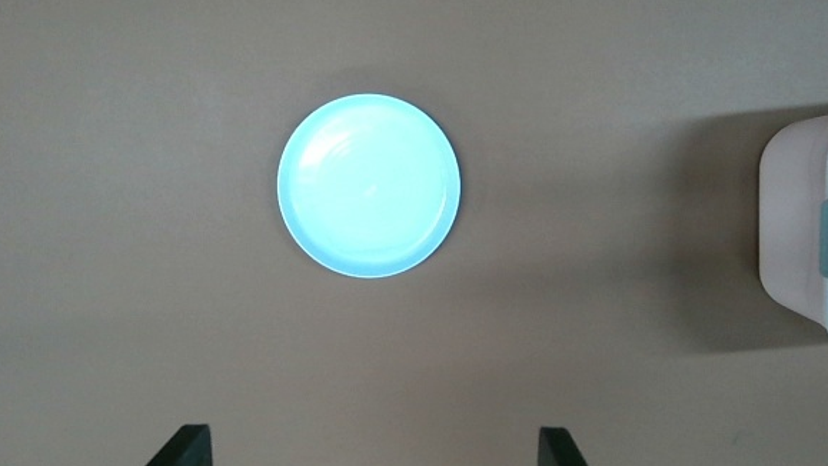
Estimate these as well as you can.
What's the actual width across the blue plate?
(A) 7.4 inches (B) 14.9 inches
A
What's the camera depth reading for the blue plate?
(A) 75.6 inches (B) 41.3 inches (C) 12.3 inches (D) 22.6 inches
D
